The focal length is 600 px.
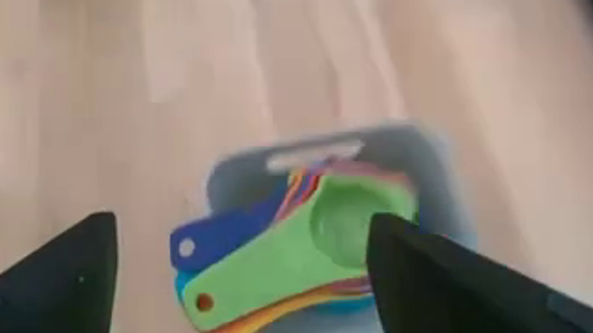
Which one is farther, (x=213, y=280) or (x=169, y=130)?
(x=169, y=130)

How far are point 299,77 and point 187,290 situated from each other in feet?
0.67

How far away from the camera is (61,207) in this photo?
42.8 cm

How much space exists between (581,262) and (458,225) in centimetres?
10.3

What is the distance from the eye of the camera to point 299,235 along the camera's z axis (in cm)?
32.5

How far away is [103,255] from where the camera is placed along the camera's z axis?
0.313ft

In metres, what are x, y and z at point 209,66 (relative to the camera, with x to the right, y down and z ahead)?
(-0.070, -0.080, 0.472)

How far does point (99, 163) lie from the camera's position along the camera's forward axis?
1.446ft

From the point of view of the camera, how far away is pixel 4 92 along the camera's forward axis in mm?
469

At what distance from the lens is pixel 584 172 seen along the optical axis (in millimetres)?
426

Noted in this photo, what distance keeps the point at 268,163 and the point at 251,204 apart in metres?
0.03

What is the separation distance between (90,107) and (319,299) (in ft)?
0.82

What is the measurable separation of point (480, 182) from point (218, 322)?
207mm

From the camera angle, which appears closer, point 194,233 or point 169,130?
point 194,233

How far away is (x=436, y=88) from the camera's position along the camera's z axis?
455mm

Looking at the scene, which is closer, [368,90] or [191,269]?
[191,269]

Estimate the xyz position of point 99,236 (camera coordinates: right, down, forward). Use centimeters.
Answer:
(-3.3, 1.2, 9.6)

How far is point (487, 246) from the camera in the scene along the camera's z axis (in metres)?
0.41

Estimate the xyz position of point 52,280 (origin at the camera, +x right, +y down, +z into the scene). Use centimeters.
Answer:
(-3.3, 1.5, 7.6)

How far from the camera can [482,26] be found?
47.4 cm

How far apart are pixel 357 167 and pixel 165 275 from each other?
15.7 centimetres
